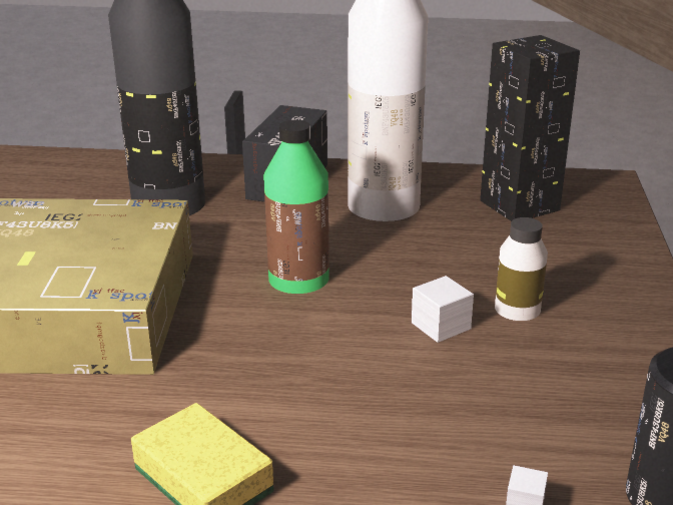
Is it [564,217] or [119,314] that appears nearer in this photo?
[119,314]

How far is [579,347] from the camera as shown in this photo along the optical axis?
0.873m

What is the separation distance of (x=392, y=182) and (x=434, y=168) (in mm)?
172

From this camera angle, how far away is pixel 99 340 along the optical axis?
0.823 meters

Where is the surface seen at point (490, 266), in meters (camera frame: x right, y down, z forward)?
(0.167, 0.015, 1.007)

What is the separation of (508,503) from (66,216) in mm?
537

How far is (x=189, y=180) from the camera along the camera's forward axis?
43.11 inches

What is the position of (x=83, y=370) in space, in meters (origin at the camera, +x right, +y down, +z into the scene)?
(-0.226, 0.105, 0.839)

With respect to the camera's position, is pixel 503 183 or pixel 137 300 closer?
pixel 137 300

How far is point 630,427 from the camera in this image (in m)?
0.771

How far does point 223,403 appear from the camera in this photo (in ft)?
2.637

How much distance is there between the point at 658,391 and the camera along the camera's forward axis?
632 mm

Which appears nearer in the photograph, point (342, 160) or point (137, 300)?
point (137, 300)

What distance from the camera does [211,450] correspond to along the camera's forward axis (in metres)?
0.704

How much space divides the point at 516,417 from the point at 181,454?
281 mm

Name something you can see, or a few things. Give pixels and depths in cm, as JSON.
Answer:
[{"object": "box", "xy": [528, 125], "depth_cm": 103.6}, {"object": "bottle", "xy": [521, 272], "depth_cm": 88.6}, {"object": "sponge", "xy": [201, 461], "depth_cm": 69.3}, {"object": "block", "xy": [442, 309], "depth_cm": 86.3}]

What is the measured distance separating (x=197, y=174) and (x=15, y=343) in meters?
0.348

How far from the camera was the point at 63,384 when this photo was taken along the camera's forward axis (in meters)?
0.829
